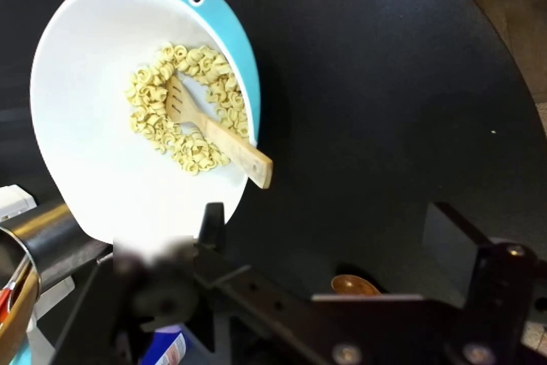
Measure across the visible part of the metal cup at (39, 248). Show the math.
Real span ≈ 12.2 cm
Opposite edges: (17, 215), (60, 281)
Span in pixels = sqrt((60 - 17)^2 + (281 - 215)^2) = 79 px
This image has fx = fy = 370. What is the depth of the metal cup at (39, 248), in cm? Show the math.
Depth = focal length * real span / span in pixels = 370 * 12.2 / 79 = 57.1 cm
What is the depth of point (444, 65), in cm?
40.7
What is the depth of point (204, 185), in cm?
54.5
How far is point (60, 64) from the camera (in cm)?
43.2
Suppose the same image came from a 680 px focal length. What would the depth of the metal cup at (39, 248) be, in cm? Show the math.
Depth = focal length * real span / span in pixels = 680 * 12.2 / 79 = 105.0 cm
